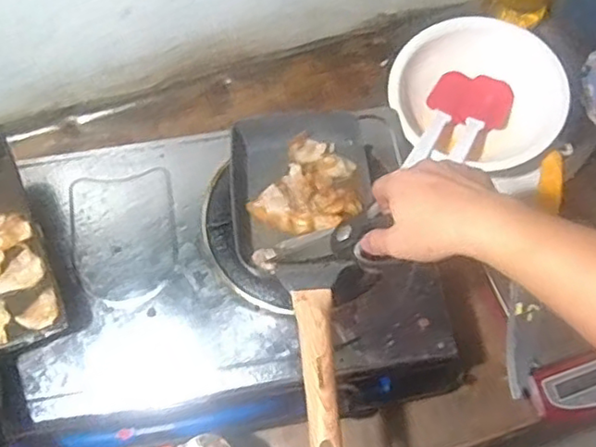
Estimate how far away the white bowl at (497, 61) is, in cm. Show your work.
Edges: (387, 94), (571, 94)
Real span ≈ 24.9 cm
Apparent span = 571 - 387 = 184 px
Focal length ≈ 630 px
Distance = focal length × real span / apparent span = 630 × 24.9 / 184 = 85.3 cm
